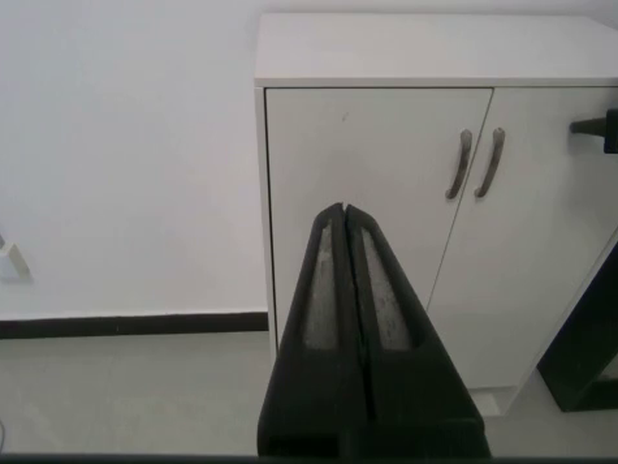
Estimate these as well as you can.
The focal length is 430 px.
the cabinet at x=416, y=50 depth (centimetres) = 52.5
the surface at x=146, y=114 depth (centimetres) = 75.2
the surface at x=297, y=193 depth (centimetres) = 52.5
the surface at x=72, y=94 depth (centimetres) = 72.2
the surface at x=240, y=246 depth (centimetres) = 96.6
